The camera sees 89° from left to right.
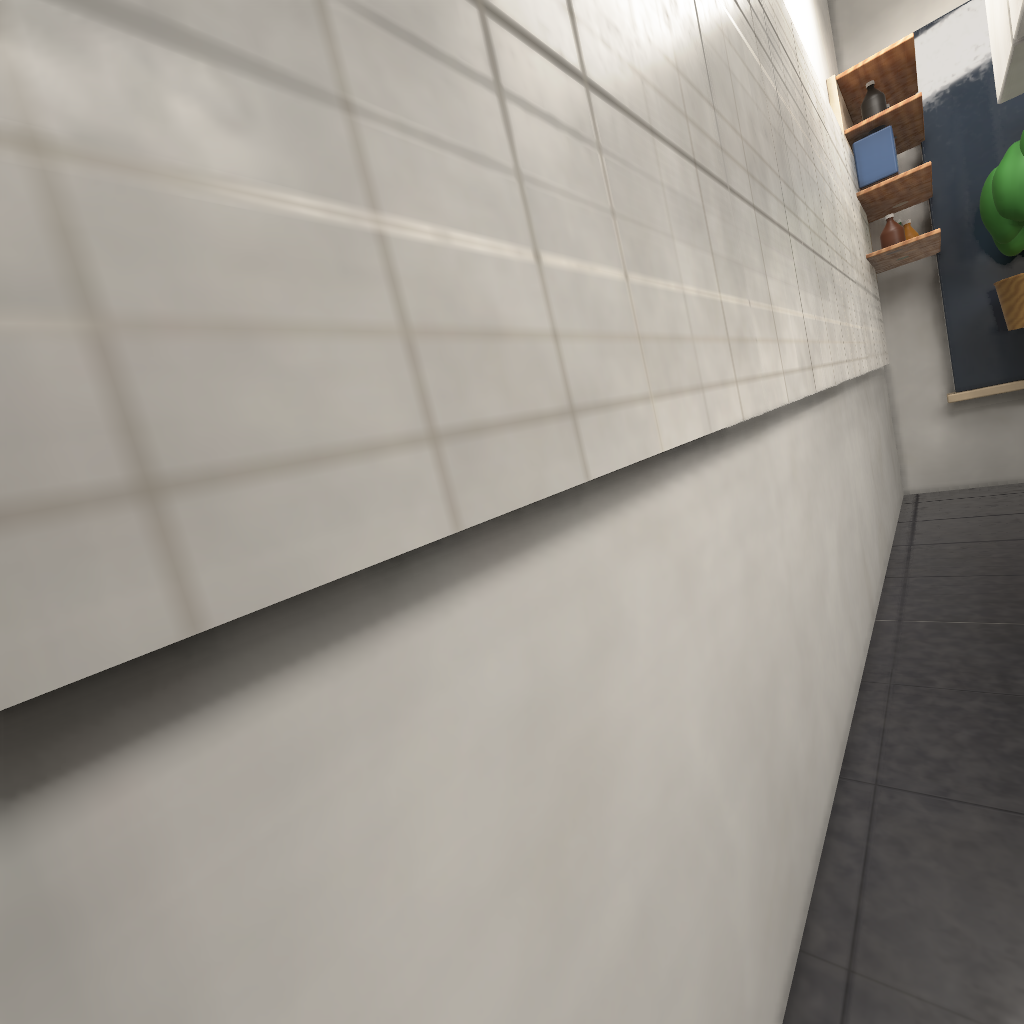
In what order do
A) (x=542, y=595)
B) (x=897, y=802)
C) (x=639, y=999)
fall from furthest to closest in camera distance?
1. (x=897, y=802)
2. (x=639, y=999)
3. (x=542, y=595)

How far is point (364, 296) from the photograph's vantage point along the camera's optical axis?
273mm

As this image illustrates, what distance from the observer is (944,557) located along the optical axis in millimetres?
2241

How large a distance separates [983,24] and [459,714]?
4.211m

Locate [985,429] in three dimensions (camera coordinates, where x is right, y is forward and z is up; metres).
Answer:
(2.811, 3.060, 0.490)

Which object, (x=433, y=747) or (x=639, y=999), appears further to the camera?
(x=639, y=999)

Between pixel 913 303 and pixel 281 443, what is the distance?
403.8 cm

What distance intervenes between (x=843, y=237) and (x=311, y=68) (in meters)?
2.306

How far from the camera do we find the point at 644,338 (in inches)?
20.82

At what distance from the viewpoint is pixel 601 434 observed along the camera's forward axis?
1.454 ft

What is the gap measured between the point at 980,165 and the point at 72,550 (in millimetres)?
4110

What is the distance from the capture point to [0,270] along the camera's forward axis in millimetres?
167

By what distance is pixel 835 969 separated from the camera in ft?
2.631

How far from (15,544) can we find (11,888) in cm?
13.3

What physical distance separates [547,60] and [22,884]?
61.9 centimetres

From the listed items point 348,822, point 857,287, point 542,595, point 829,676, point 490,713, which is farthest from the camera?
point 857,287

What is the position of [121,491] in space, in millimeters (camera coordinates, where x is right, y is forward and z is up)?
(-140, 185, 7)

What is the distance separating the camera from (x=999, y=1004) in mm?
712

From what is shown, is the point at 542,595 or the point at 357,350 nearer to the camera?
the point at 357,350

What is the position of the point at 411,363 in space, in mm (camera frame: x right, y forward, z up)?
(-57, 293, 84)

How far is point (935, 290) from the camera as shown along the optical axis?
3048mm

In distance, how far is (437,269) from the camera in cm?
31.6
